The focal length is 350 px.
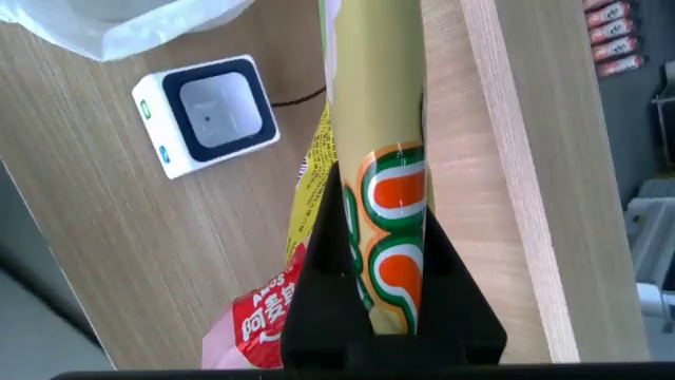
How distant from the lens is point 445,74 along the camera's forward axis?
36.9cm

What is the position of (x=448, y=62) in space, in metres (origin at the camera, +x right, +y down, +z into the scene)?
(0.117, -0.133, 0.361)

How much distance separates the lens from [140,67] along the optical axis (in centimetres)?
35.7

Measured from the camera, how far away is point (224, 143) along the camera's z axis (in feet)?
1.226

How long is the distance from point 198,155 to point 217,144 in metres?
0.026

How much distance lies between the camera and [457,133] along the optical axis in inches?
15.45

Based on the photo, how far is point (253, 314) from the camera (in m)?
0.119

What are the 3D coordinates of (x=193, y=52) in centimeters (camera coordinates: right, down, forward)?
(-16.0, -15.3, 38.1)

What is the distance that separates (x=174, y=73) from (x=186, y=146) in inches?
2.86

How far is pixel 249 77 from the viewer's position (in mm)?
386

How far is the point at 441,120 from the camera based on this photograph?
40.3 centimetres

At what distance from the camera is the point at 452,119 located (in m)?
0.389

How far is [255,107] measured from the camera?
15.46 inches

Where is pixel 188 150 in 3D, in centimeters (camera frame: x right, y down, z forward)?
(-15.1, -4.0, 34.6)

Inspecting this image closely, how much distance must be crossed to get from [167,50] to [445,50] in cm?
29.6
